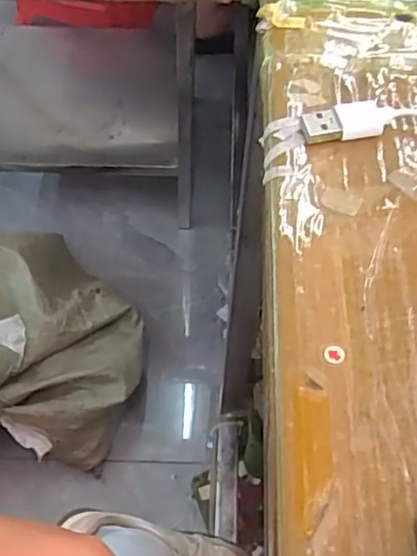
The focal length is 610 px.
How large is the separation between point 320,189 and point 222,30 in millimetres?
1317

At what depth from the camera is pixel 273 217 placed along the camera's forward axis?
213mm

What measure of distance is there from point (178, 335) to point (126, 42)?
71.3 centimetres

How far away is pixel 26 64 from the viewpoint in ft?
4.55

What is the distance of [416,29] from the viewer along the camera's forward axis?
26.8cm

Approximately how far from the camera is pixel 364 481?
160 millimetres

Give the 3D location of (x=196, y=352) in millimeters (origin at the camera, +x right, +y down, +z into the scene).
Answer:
(-23, 138, 1111)

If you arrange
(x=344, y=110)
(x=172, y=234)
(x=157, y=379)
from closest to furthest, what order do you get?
(x=344, y=110) < (x=157, y=379) < (x=172, y=234)

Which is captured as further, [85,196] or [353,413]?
[85,196]

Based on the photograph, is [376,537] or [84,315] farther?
[84,315]

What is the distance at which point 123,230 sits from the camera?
125.6 centimetres

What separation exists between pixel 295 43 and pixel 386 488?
0.614 feet

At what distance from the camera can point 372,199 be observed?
0.21 m

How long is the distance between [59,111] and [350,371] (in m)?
1.16

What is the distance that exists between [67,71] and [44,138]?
0.843 feet

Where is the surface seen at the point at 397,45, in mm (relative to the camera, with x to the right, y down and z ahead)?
(78, -95, 262)

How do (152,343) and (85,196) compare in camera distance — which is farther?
(85,196)

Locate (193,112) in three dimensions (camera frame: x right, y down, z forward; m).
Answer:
(-0.037, -0.387, 1.459)

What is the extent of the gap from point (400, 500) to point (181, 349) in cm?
96.8

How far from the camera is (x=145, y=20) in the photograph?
52.35 inches

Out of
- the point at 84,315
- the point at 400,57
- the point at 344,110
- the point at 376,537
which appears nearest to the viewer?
the point at 376,537

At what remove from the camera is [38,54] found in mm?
1394

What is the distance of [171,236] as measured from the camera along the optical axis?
1.25 m
